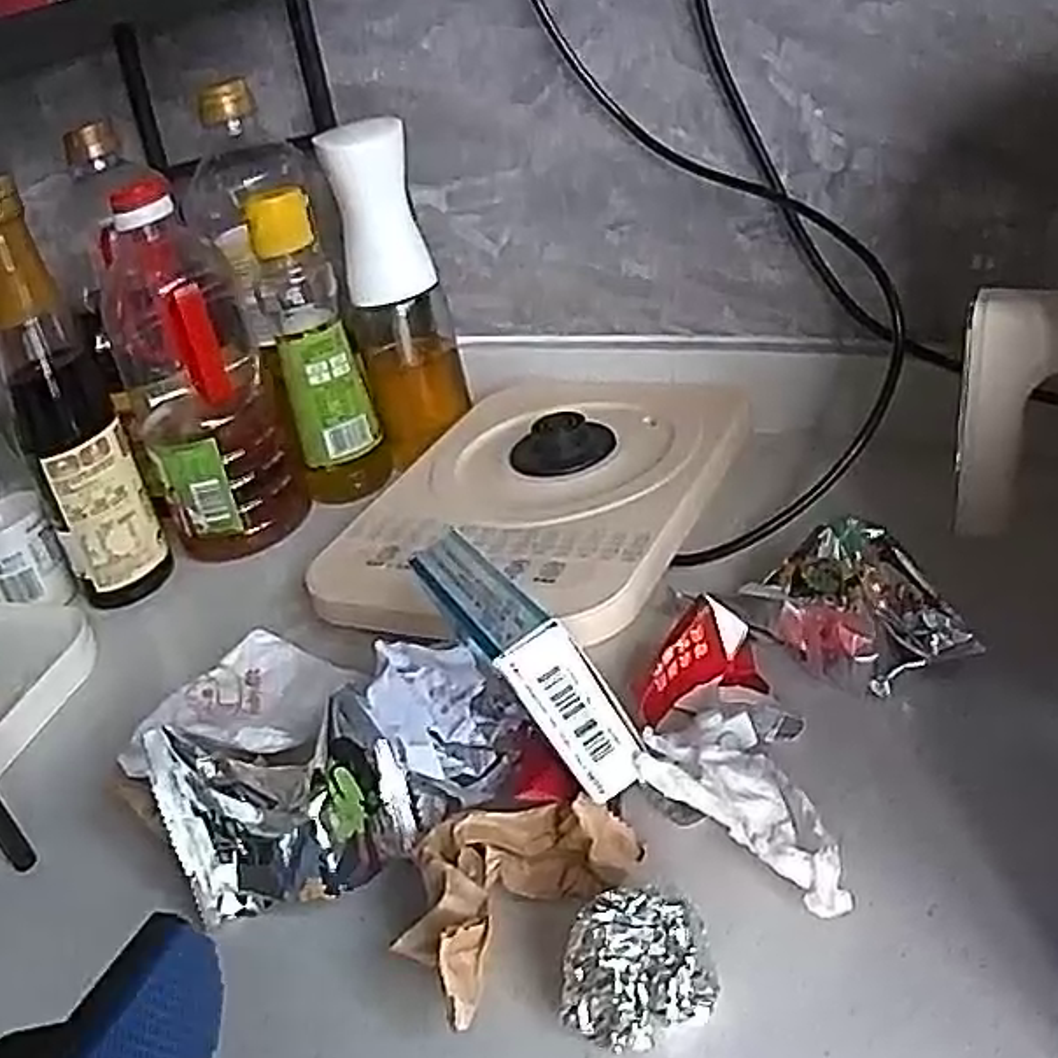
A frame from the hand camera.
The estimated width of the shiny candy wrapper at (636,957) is 4.3 cm.
